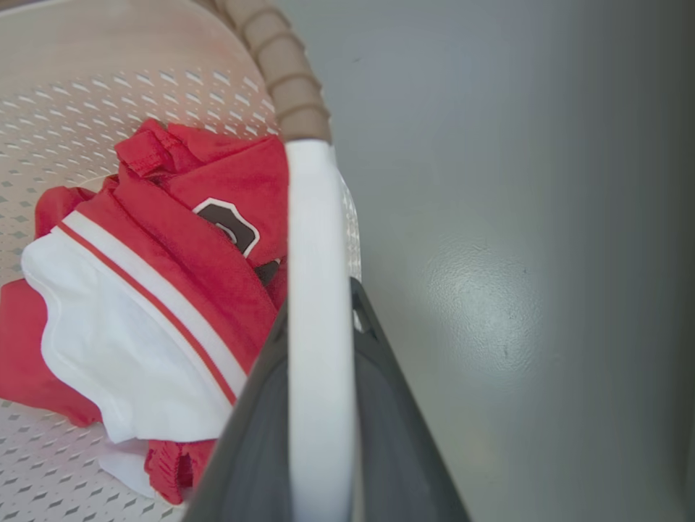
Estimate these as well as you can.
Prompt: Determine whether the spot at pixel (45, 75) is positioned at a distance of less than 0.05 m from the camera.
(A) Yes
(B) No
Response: B

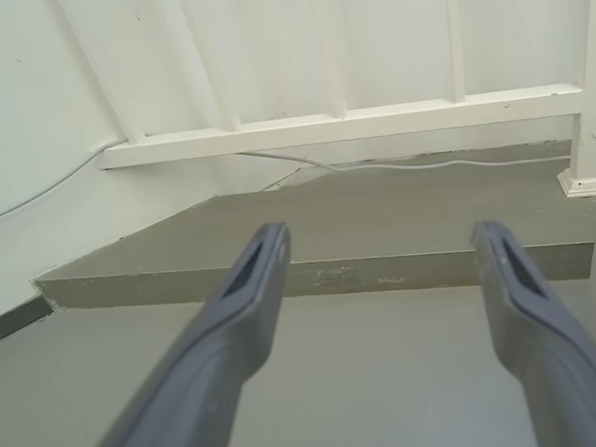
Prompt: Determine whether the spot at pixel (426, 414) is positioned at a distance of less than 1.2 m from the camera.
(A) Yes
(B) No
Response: A

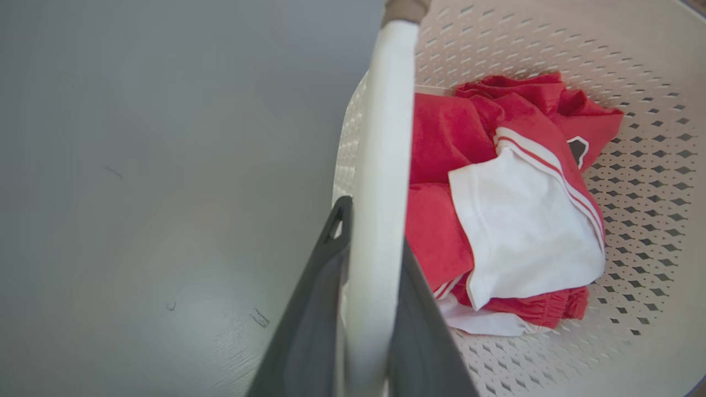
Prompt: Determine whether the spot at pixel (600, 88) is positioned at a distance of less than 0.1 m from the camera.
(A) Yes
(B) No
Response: B

